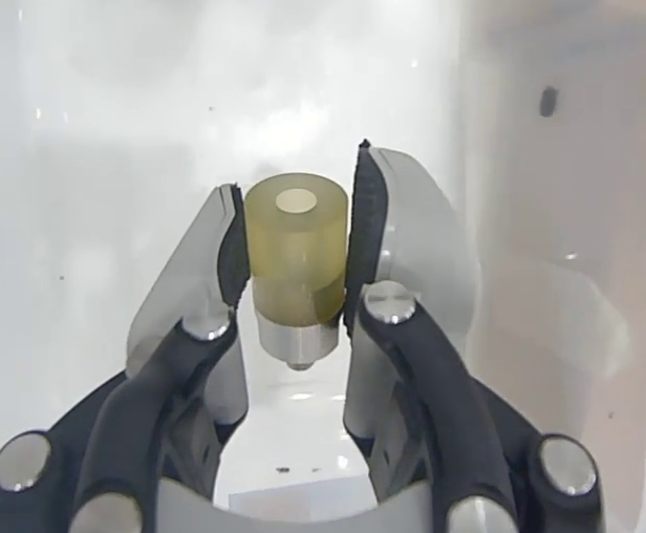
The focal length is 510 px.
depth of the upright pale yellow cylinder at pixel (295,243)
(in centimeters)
10.9 centimeters
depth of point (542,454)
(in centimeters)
7.5 centimeters
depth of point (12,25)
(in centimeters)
16.9 centimeters
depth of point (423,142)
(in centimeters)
20.9 centimeters
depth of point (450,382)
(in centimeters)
8.0 centimeters
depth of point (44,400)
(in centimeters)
20.6 centimeters
